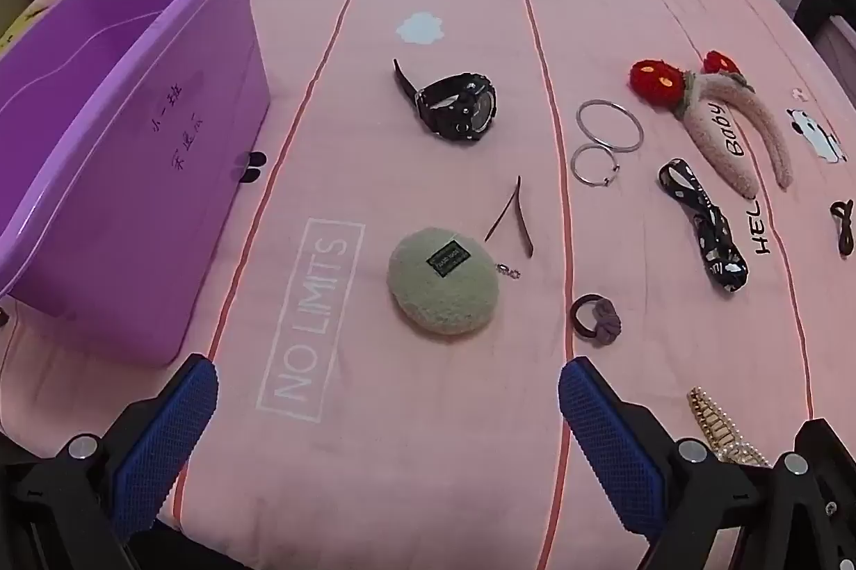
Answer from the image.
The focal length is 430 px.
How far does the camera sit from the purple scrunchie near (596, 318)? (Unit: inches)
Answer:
10.9 in.
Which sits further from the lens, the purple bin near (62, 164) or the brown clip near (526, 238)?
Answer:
The brown clip.
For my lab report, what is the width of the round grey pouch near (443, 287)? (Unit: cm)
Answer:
7.5 cm.
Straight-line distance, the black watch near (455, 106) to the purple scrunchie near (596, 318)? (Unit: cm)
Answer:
20.5 cm.
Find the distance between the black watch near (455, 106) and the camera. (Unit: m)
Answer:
0.347 m.
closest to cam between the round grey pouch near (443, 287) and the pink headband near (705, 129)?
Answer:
The round grey pouch.
